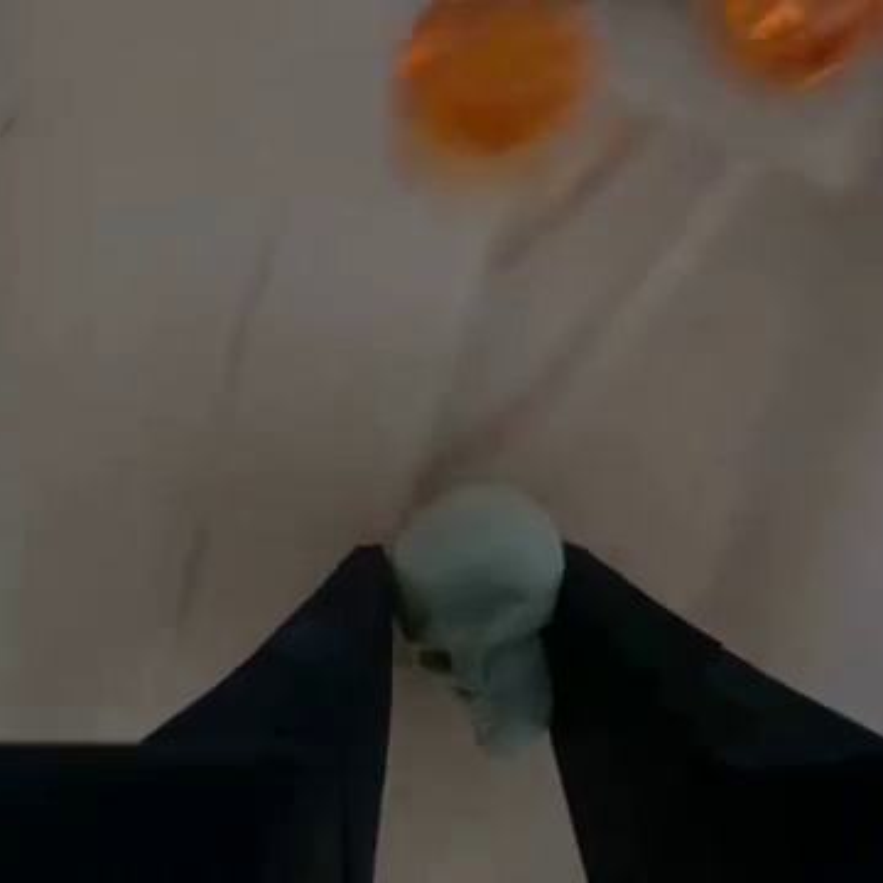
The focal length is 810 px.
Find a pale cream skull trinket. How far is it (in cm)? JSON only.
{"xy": [477, 584], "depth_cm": 9.3}
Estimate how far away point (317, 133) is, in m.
0.107
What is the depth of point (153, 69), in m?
0.105
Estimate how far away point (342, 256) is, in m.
0.109
